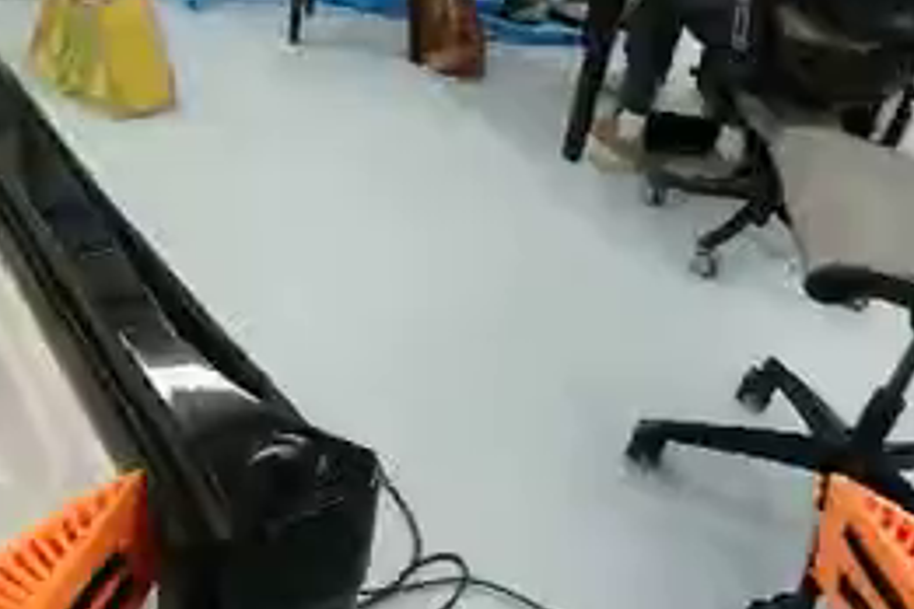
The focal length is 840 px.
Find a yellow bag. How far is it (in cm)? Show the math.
Location: (99, 50)
Endpoints: (36, 33), (159, 33)
Apparent span = 159 − 36 = 123 px
Real span ≈ 34.5 cm
Depth = focal length × real span / apparent span = 840 × 34.5 / 123 = 235.6 cm
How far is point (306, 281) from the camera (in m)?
1.74
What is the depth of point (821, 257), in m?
0.98
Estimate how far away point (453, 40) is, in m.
2.99
